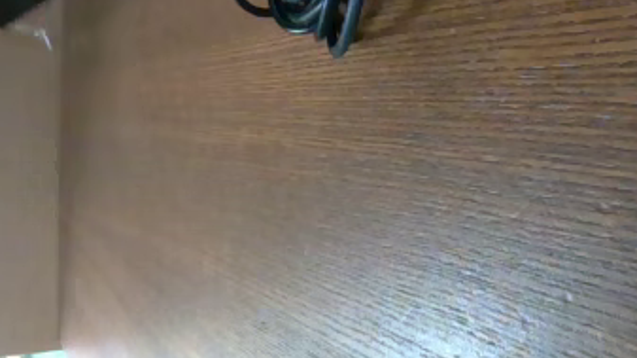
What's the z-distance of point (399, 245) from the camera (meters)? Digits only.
0.189
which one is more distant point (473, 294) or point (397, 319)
point (397, 319)
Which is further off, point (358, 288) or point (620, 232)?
point (358, 288)
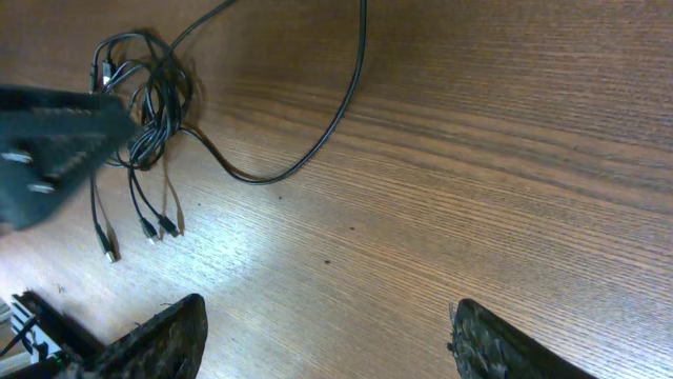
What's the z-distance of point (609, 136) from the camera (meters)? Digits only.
0.168
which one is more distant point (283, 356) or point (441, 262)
point (283, 356)
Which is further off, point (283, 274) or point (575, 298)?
point (283, 274)
